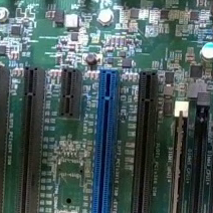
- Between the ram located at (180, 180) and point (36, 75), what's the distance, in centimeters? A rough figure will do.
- Close to 9 cm.
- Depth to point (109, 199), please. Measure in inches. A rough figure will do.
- 8 in, roughly.
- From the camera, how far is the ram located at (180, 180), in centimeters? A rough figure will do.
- Roughly 20 cm from the viewpoint.
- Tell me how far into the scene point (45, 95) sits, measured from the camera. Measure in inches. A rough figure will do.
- Around 9 in.
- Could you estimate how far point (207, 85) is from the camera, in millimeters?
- The depth is 205 mm.
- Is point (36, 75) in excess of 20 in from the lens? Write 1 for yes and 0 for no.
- 0
